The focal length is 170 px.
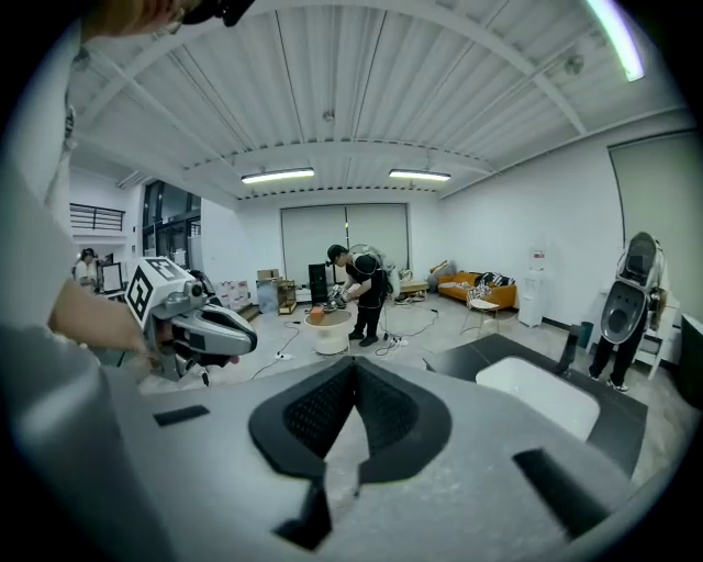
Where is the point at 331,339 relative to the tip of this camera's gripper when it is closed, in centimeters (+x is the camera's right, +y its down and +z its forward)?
(-28.2, 69.8, 181.5)

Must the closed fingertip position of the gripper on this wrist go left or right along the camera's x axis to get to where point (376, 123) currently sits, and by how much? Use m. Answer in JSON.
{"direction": "right", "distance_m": 0.278}

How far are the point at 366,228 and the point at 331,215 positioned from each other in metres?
1.019

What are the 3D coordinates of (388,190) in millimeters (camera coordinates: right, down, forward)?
(892, -2353, 4207)

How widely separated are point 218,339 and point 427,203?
17.082 feet

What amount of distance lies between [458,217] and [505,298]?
2.323 m

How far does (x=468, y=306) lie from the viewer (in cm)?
303.7

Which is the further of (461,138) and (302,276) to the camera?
(302,276)

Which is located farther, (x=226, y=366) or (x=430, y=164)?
(x=430, y=164)

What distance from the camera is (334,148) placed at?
207.2 centimetres

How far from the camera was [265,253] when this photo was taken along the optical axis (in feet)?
13.369

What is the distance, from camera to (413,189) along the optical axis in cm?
418.6

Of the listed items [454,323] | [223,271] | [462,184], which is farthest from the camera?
[223,271]

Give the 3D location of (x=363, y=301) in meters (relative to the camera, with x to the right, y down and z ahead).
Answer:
(0.099, 0.313, 2.135)

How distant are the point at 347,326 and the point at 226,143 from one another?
9.861 feet

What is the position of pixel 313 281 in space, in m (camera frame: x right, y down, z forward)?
(-1.001, 0.108, 3.942)

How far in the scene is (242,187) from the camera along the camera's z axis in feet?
10.029

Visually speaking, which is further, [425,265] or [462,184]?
[425,265]

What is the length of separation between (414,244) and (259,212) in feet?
13.976

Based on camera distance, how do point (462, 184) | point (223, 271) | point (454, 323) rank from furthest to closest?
point (223, 271) → point (462, 184) → point (454, 323)

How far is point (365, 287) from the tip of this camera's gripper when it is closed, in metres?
1.879

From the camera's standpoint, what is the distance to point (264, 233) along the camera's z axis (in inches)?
157.59

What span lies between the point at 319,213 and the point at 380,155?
2.494 meters

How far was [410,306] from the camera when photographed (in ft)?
11.633

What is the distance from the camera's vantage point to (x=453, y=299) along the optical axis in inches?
149.24

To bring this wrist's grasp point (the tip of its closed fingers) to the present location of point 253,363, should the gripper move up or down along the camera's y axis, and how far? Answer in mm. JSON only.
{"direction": "down", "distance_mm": 1024}

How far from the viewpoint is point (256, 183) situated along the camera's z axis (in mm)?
3083
